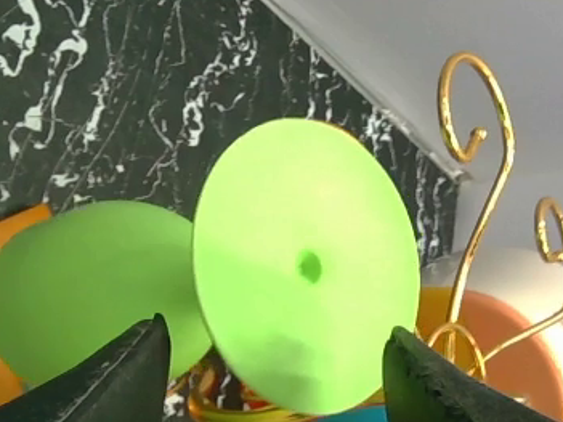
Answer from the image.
Tell me how much farther the gripper must advance to line up with the green disc at x=303, y=244. (in inches) Format: JSON
Answer:
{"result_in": 0.7}
Looking at the image, how far left or right of the fingertips is the green disc at x=303, y=244 in inches? Format: JSON Positive means left.
Answer:
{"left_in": -0.3}
